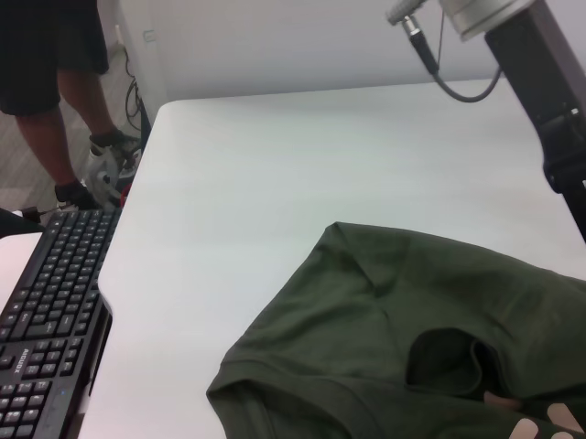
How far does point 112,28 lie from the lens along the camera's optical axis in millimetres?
3117

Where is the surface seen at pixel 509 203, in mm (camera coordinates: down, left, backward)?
(-17, -198, -526)

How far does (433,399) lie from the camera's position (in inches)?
13.43

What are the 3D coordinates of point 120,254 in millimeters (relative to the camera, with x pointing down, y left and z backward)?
(30, 159, -496)

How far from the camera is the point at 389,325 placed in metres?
0.411

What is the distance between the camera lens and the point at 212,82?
2.522 ft

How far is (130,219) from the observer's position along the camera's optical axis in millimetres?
540

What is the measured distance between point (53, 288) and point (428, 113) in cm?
54.3

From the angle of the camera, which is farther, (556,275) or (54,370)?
(54,370)

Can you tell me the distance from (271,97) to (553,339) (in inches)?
19.79

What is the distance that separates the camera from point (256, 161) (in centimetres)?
61.9

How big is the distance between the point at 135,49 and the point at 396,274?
1294 mm

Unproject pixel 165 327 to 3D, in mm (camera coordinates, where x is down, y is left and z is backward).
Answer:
(81, 101, -422)

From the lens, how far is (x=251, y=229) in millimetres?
517

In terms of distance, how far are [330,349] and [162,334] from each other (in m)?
0.126

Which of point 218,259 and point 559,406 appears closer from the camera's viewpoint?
point 559,406

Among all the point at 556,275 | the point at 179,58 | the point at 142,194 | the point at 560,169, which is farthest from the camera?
the point at 179,58

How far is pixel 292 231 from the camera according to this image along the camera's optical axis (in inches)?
20.11

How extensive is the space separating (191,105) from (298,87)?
0.494 ft

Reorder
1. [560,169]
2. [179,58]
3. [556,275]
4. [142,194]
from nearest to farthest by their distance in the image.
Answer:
[560,169] → [556,275] → [142,194] → [179,58]

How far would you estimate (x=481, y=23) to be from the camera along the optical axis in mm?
317

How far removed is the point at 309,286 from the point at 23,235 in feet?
2.039

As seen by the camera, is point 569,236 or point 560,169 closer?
point 560,169
